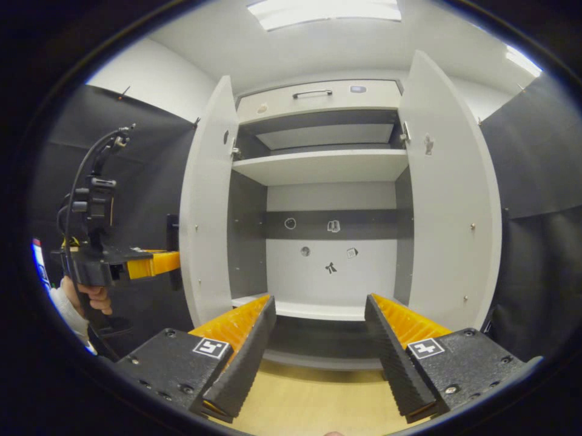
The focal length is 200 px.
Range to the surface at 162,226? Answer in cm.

about 89.0 centimetres

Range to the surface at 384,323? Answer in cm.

about 9.1 centimetres

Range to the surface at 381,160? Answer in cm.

about 43.0 centimetres

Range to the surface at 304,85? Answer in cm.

about 48.7 centimetres

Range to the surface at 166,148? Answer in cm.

about 88.8 centimetres

